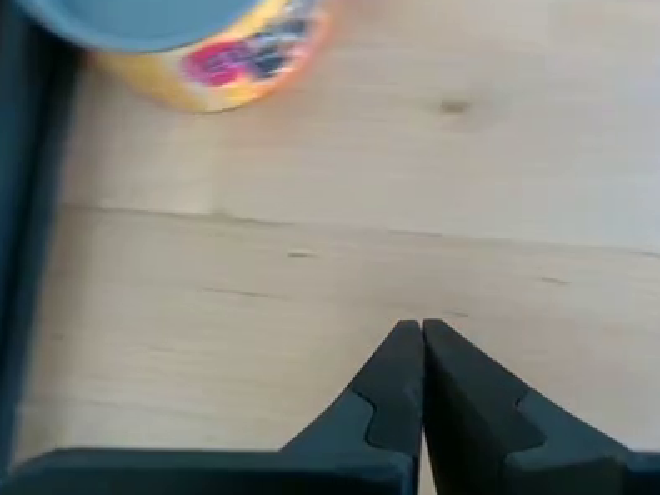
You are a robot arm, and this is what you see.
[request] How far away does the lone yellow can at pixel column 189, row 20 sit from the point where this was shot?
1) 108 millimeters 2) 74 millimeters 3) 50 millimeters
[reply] 1) 108 millimeters
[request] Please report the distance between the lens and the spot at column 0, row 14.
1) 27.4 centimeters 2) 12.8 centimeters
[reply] 2) 12.8 centimeters
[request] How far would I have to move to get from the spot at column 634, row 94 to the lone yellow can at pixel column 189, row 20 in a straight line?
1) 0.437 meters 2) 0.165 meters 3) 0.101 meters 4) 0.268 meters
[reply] 3) 0.101 meters
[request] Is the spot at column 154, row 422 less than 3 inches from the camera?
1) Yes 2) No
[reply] 2) No
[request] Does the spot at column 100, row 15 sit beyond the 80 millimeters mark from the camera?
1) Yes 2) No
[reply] 1) Yes
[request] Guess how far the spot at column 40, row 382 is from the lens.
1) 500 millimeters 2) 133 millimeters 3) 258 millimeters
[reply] 2) 133 millimeters
